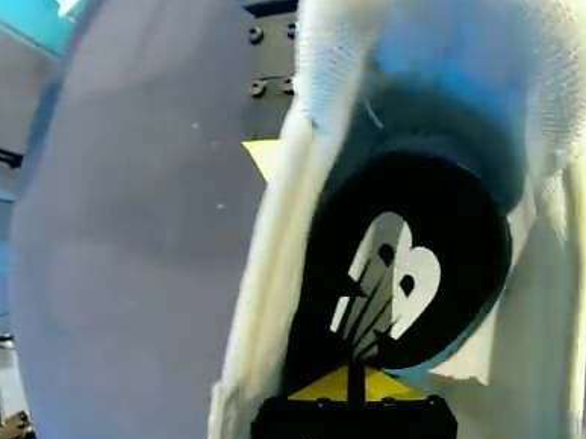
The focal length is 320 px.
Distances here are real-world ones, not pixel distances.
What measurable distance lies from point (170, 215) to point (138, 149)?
0.06 meters

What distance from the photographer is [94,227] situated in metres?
0.20

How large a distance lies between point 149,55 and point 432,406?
270 millimetres

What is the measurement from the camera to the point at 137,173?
188 millimetres

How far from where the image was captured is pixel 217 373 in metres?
0.15

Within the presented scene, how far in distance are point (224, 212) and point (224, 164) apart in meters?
0.03

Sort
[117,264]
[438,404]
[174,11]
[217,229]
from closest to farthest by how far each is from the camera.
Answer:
1. [438,404]
2. [217,229]
3. [117,264]
4. [174,11]

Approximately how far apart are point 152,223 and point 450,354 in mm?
174

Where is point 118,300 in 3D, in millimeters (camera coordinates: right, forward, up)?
(-116, 182, -48)

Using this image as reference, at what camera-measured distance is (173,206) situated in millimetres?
174

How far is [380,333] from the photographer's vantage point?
12.1 centimetres

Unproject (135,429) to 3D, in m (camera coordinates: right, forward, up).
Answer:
(-0.122, 0.172, -0.141)

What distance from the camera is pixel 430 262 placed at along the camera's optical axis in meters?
0.12

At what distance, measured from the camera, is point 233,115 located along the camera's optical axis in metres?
0.17

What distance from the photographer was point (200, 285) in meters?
0.16

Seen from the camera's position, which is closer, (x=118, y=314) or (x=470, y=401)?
(x=470, y=401)

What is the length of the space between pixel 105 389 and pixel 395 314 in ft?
0.70

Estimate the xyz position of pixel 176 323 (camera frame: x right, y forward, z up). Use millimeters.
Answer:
(-68, 165, -56)

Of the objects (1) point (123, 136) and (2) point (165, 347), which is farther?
(1) point (123, 136)

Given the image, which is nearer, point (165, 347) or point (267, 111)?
point (267, 111)

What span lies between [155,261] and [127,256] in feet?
0.08

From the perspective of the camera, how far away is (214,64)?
0.18 metres

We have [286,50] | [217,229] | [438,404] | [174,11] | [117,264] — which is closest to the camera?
[438,404]
